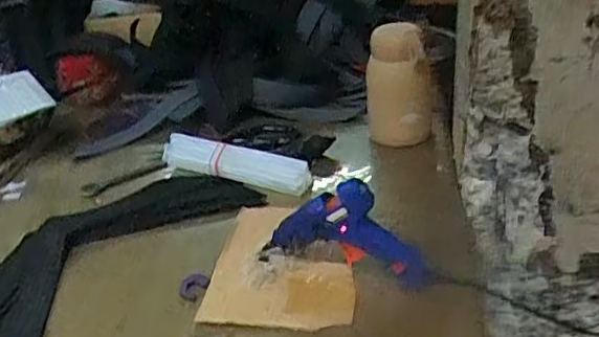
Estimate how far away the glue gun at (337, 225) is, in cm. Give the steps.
Endpoints: (271, 237), (432, 274)
Physical size ≈ 13.9 cm
Size in the image = √((432 − 271)² + (274 − 237)²) = 165 px
Focal length ≈ 620 px
Depth = focal length × physical size / size in the image = 620 × 13.9 / 165 = 52.2 cm
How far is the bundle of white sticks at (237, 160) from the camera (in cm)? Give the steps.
Endpoints: (164, 147), (312, 181)
Physical size ≈ 17.3 cm
Size in the image = √((312 − 164)² + (181 − 147)²) = 152 px
Depth = focal length × physical size / size in the image = 620 × 17.3 / 152 = 70.6 cm
